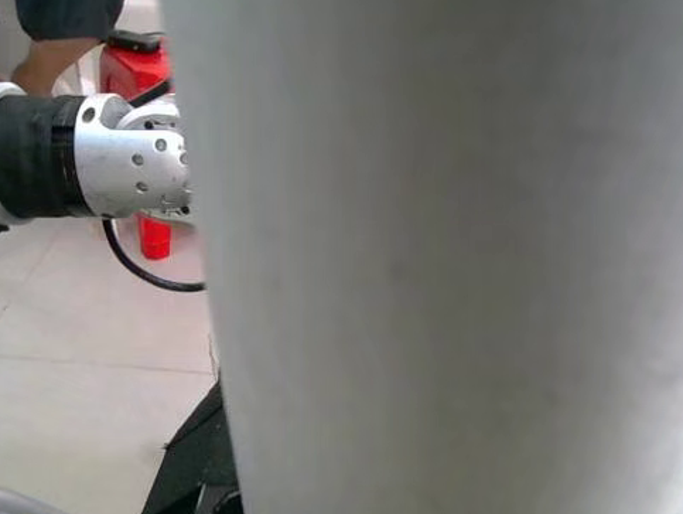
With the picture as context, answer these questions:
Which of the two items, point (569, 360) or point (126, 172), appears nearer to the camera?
point (569, 360)

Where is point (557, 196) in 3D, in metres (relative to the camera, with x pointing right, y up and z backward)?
(0.015, 0.004, -0.040)

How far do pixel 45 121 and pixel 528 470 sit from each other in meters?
0.28

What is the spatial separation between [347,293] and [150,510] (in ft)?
0.13

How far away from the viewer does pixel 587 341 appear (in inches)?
1.75

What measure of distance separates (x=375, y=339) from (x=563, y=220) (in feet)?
0.06

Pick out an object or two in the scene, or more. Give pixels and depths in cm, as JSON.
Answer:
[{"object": "leg", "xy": [468, 248], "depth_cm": 4.2}]

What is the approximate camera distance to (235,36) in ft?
0.14

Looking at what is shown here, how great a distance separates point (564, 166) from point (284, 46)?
0.02 meters

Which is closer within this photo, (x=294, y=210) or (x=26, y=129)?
(x=294, y=210)

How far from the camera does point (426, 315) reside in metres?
0.04

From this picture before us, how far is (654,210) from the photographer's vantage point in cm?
4.0

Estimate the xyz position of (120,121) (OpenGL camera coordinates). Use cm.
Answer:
(-10.1, 6.2, -26.4)

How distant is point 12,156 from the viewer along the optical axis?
264 millimetres

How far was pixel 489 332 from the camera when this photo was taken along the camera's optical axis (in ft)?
0.15

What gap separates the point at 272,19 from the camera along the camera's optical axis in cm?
4.1

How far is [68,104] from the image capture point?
0.888 ft
